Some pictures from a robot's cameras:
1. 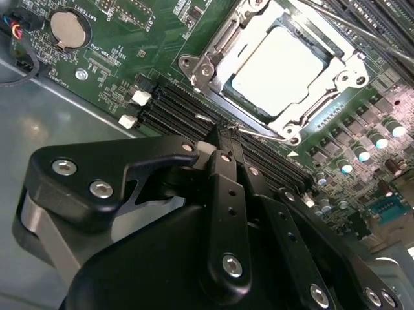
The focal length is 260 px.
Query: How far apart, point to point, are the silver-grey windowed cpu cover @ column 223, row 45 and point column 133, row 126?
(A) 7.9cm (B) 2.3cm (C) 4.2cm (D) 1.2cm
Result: A
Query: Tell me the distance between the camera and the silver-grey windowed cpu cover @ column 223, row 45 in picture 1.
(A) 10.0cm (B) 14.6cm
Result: B
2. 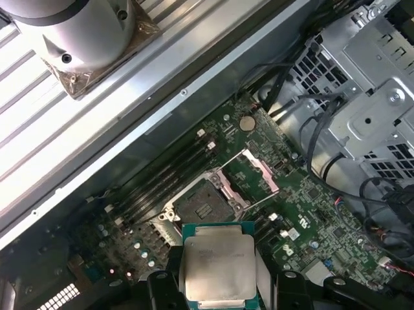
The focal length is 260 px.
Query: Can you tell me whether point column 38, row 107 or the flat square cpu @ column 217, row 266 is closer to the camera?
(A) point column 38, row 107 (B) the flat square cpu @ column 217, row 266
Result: B
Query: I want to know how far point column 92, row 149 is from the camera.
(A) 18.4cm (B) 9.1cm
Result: A
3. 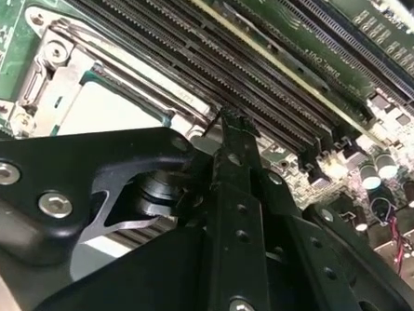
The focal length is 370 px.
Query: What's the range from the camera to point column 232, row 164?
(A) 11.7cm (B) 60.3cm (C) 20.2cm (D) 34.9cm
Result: A
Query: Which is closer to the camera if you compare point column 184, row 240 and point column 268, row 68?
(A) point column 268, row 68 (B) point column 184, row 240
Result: B
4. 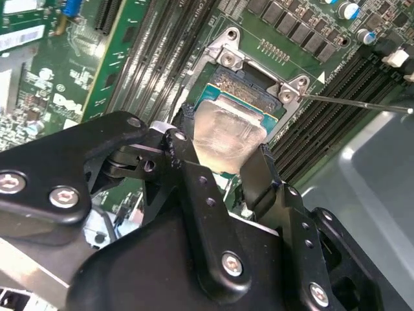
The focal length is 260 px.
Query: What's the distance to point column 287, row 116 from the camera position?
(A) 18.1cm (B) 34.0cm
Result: A
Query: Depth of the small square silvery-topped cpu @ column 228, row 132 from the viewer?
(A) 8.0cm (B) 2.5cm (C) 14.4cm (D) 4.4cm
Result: C
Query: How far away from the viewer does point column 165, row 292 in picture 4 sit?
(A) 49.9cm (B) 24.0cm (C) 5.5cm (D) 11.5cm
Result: C
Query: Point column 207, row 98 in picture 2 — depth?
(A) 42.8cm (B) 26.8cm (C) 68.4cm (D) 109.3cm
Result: B
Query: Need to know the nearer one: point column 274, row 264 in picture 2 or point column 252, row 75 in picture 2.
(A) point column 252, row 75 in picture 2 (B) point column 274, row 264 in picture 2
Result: B
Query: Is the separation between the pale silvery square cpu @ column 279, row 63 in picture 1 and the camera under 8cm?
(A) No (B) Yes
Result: A
